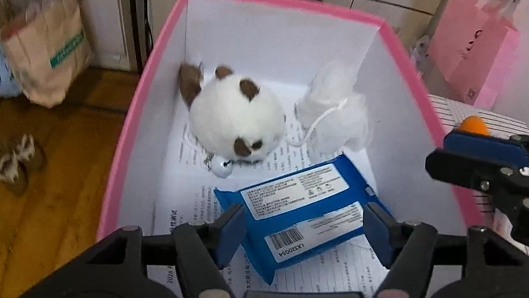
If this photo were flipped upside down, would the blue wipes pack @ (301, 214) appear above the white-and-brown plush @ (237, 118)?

yes

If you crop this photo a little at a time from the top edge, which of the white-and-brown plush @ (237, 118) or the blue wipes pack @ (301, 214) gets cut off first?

the white-and-brown plush

